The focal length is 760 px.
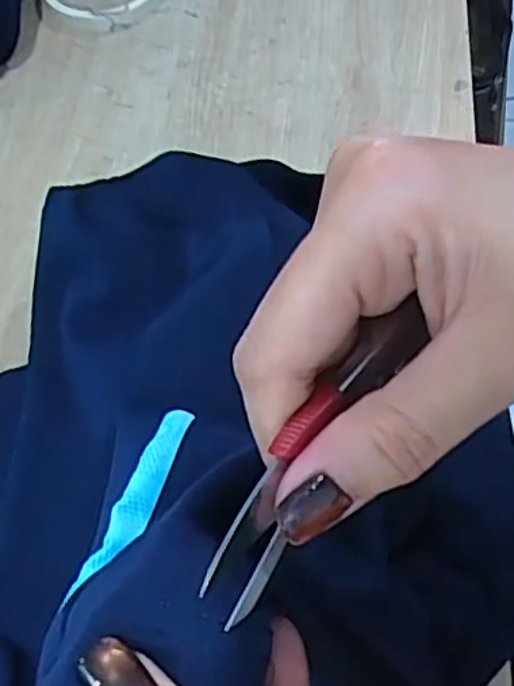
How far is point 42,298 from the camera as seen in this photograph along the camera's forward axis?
0.40 metres

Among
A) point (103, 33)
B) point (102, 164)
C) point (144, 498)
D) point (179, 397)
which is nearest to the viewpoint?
point (144, 498)

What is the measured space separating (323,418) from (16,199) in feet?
1.32

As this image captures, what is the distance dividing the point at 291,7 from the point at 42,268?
1.022 feet

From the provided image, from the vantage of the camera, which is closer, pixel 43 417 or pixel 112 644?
pixel 112 644

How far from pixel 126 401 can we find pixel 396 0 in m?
0.39

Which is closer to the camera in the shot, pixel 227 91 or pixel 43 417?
pixel 43 417

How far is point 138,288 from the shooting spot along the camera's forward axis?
392 mm

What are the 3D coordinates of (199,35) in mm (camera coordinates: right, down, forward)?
(-41, -223, 573)

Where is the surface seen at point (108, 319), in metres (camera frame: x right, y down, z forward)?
(-0.074, -0.011, 0.388)

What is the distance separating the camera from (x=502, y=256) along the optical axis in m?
0.15

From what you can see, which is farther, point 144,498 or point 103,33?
point 103,33

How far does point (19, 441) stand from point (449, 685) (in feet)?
0.77

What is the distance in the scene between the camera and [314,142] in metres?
0.52

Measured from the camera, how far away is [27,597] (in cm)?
35.1

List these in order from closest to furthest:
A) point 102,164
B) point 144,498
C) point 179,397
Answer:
point 144,498
point 179,397
point 102,164

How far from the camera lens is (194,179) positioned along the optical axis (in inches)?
16.35

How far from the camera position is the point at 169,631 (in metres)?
0.16

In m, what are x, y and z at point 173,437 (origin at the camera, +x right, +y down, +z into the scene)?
(-0.034, 0.040, 0.316)

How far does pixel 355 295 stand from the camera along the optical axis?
159mm

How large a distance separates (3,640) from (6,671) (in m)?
0.01

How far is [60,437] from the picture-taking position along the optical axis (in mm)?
373

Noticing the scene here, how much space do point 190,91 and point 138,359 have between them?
0.26 m
